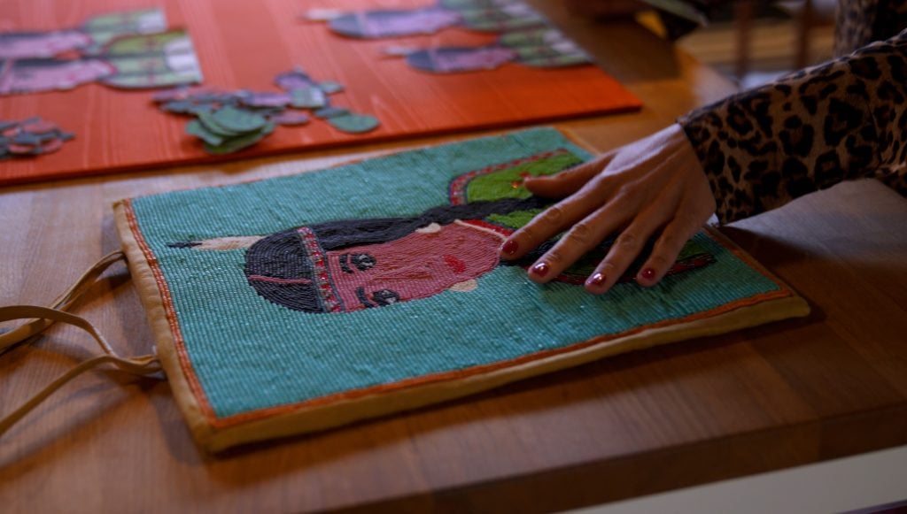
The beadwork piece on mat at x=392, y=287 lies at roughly 39 inches from the camera.
